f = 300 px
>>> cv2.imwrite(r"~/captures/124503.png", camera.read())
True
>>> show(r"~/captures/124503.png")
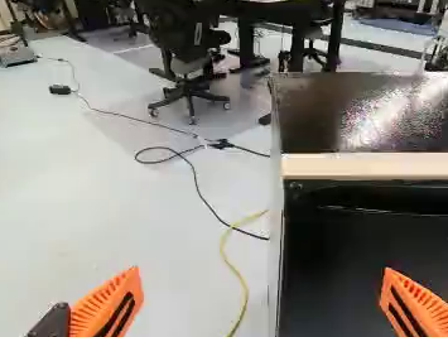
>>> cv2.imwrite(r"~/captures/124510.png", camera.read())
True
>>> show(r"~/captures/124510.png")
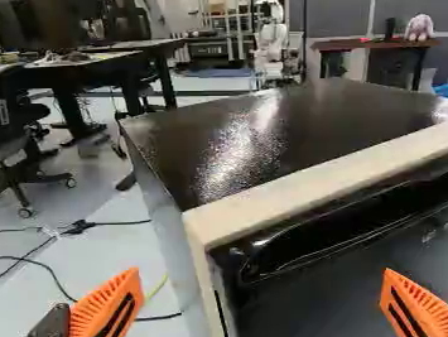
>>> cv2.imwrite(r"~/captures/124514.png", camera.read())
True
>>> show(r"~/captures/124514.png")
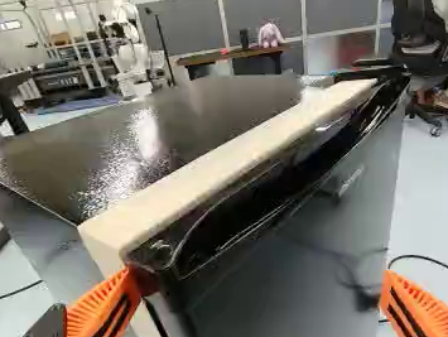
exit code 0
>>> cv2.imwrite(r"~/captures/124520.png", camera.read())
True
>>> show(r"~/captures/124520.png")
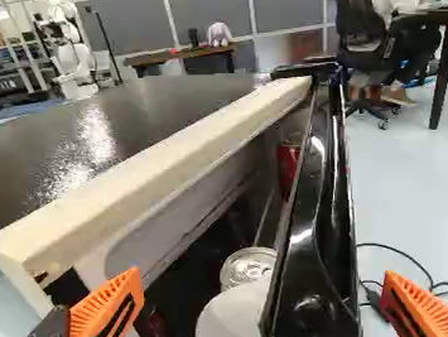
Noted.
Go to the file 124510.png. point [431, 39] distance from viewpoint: 2.68 m
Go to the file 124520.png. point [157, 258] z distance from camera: 0.36 m
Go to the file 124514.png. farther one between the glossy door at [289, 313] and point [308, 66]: point [308, 66]
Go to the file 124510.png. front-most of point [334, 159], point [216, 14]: point [334, 159]
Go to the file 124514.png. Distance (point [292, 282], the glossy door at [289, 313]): 0.04 m
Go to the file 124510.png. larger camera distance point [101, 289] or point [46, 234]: point [46, 234]
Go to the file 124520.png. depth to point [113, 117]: 0.41 m
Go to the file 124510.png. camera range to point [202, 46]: 6.22 m
